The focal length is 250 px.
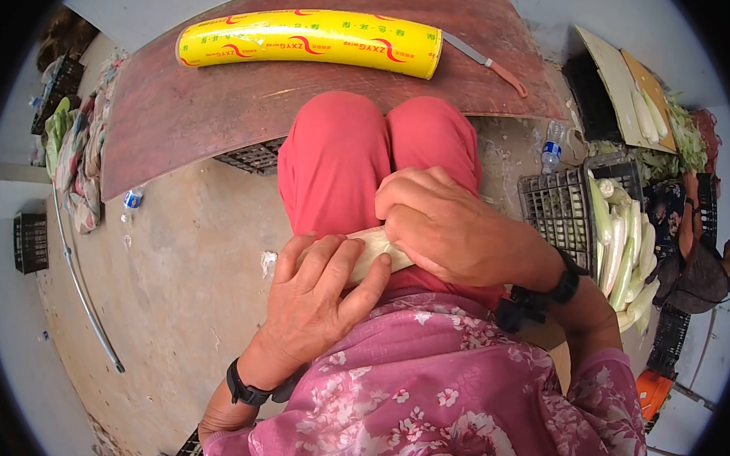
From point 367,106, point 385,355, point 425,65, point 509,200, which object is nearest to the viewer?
point 385,355

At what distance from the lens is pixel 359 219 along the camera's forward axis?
0.869 feet

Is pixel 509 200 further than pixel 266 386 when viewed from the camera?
Yes

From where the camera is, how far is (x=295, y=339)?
0.205 meters

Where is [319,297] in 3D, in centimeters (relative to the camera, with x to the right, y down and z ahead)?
(-3.6, 5.5, 19.1)

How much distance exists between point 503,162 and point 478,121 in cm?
14.2

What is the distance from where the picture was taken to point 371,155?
9.59 inches

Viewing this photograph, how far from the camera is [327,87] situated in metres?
0.340

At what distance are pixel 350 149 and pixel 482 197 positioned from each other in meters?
0.523

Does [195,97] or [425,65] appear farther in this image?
[195,97]

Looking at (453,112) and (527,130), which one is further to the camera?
(527,130)

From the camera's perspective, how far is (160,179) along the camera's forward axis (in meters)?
0.607

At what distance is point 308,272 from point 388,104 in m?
0.274

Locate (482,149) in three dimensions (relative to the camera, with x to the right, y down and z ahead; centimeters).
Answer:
(33.2, -22.6, 64.1)

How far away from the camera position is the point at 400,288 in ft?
0.960

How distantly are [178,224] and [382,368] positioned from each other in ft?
2.434

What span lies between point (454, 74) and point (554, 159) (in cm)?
53.2

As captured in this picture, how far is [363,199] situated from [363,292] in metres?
0.103

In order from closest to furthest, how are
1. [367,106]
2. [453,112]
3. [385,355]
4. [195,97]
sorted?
[385,355] → [367,106] → [453,112] → [195,97]

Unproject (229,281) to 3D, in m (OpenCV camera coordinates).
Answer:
(-0.381, 0.145, 0.625)

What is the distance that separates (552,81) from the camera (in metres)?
0.355

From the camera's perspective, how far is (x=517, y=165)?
65.0 cm

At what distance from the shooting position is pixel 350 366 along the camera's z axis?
215 mm
